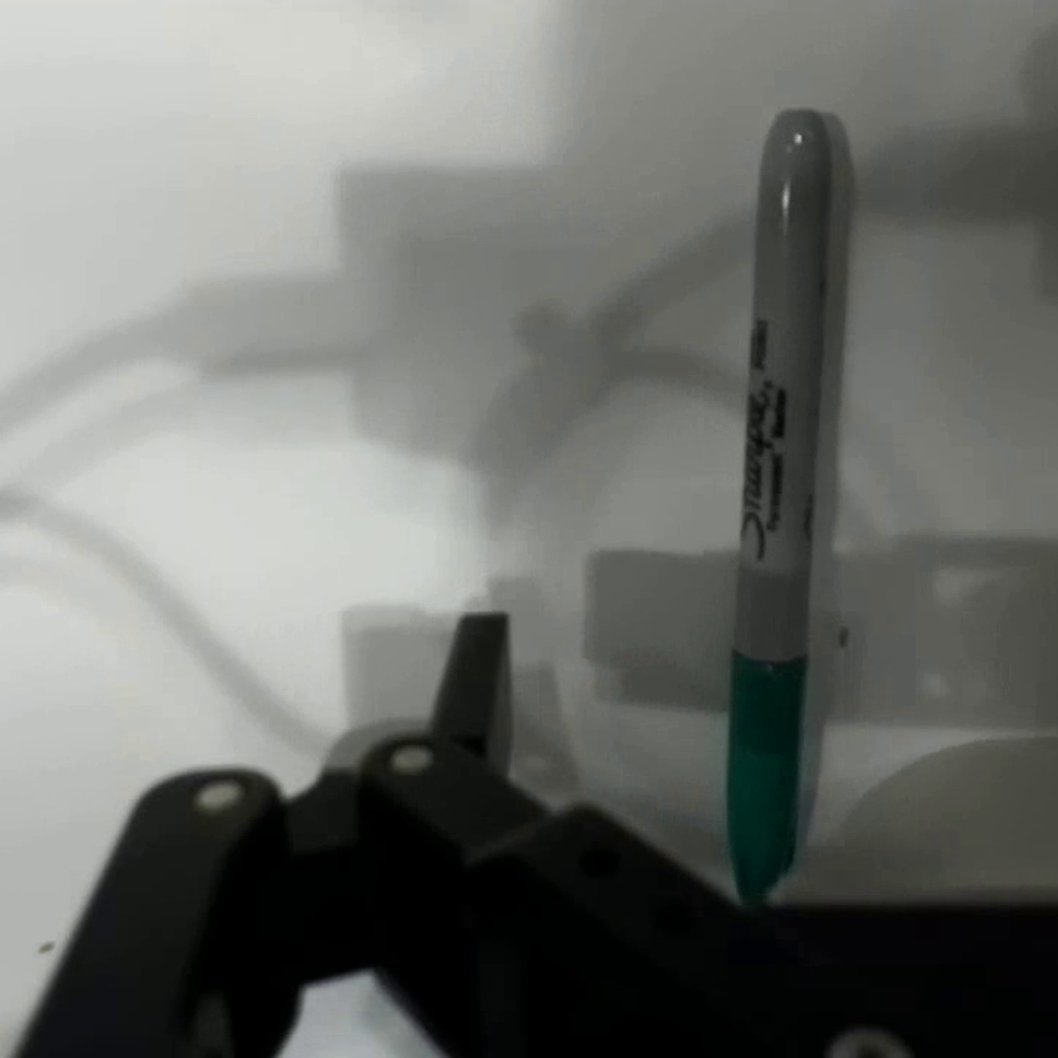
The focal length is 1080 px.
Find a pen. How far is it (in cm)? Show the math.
Position in the image: (785, 369)
Endpoints: (742, 504), (813, 508)
Size in pixels = √((813 - 742)² + (508 - 504)²) = 71 px
Real size ≈ 1.2 cm
Distance from the camera = focal length × real size / size in pixels = 1080 × 1.2 / 71 = 18.3 cm
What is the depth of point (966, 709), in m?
0.208
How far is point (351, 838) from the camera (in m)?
0.112
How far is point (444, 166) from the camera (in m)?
0.170
